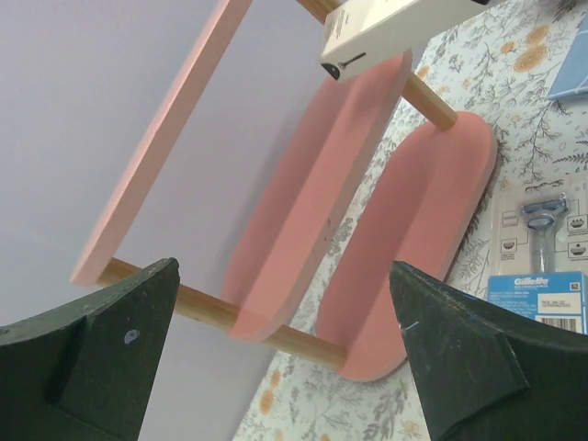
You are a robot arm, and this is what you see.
Q1. Say whether the surface at (x=152, y=400) sits closer to the lens than the surface at (x=427, y=310) does.
A1. nope

Q2. I want to know how far the surface at (x=203, y=137) is from the camera. (in mm)
A2. roughly 557 millimetres

Q3. From where this photo was taken, how far away is the surface at (x=422, y=310), in mm?
A3. roughly 115 millimetres

Q4. distance camera the surface at (x=468, y=409)
(in mm)
A4. roughly 86 millimetres

Q5. What depth does the camera see the surface at (x=517, y=25) at, in mm?
A5. roughly 522 millimetres

Q6. Measure how far the surface at (x=422, y=310) and the surface at (x=152, y=400) are from each other. (in mm)
A6. roughly 586 millimetres

Q7. Report the point-to-point distance between the surface at (x=468, y=409) and the surface at (x=427, y=310). (in mm)
A7. roughly 30 millimetres

